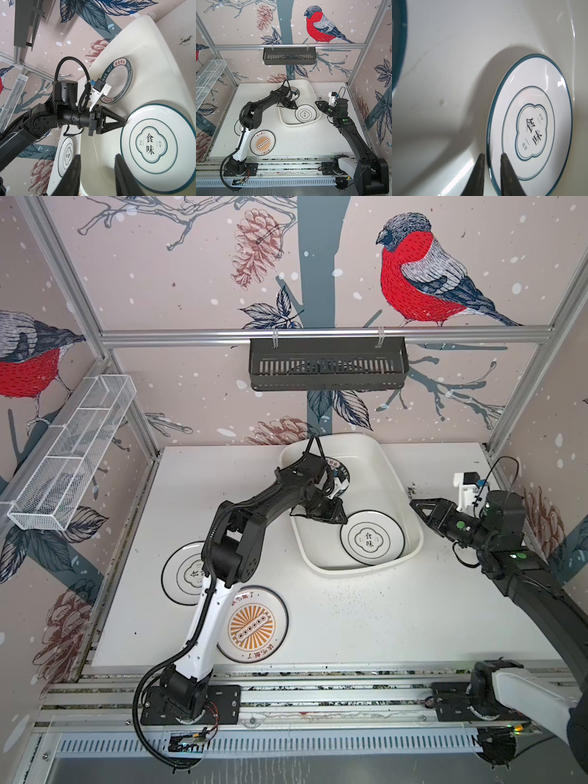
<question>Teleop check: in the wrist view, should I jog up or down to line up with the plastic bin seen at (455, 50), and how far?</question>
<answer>up by 77 millimetres</answer>
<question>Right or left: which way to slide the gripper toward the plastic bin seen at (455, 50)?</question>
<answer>left</answer>
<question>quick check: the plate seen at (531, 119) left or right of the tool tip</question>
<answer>right</answer>
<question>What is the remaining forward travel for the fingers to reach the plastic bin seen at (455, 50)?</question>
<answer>38 millimetres</answer>
